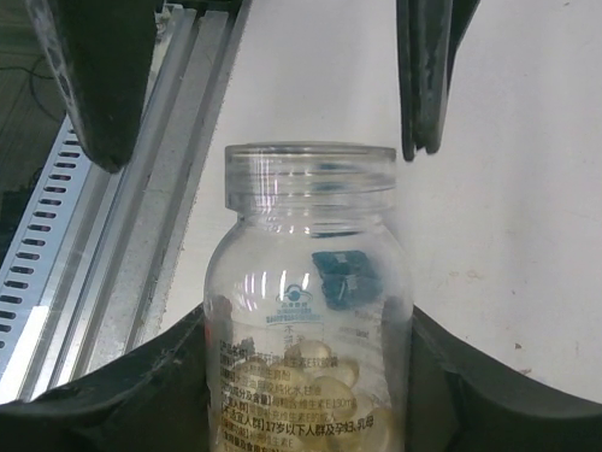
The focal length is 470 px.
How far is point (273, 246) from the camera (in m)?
0.098
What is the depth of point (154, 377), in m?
0.085
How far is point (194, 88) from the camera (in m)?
0.387
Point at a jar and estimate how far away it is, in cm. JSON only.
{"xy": [307, 286], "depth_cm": 9.5}
